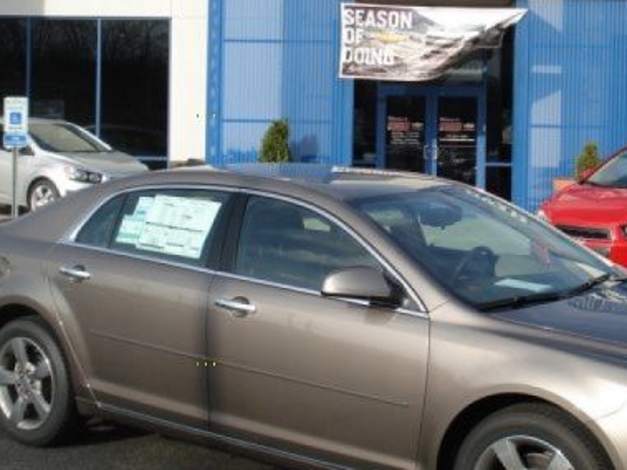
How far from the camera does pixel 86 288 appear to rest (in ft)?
17.8

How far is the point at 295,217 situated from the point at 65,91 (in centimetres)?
1679

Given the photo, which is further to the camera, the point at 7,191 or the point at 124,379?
the point at 7,191

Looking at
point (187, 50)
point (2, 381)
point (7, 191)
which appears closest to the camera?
point (2, 381)

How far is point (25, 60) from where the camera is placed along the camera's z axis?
20.8 m

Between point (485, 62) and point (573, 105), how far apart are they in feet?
7.40

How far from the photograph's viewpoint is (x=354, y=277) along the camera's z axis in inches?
174

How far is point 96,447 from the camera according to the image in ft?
19.0

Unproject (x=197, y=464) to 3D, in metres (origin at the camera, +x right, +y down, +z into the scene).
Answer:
(-0.57, 1.13, 5.54)

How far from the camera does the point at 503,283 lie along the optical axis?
15.4ft

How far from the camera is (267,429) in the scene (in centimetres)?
476

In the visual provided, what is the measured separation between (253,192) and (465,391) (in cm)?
149

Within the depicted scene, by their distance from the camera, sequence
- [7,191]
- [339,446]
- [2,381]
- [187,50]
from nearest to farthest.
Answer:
[339,446]
[2,381]
[7,191]
[187,50]

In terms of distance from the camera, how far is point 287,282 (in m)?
4.80

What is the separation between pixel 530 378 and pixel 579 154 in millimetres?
13594

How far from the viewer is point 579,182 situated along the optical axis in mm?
11241

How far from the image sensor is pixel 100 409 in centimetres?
542

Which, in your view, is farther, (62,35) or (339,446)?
(62,35)

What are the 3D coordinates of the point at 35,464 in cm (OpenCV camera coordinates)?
(-135, 111, 553)

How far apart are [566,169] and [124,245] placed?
12748 mm

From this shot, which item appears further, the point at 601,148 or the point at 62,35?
the point at 62,35

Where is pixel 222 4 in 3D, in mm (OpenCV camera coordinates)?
(-1478, -3752, 17808)

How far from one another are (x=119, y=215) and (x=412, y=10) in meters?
12.2
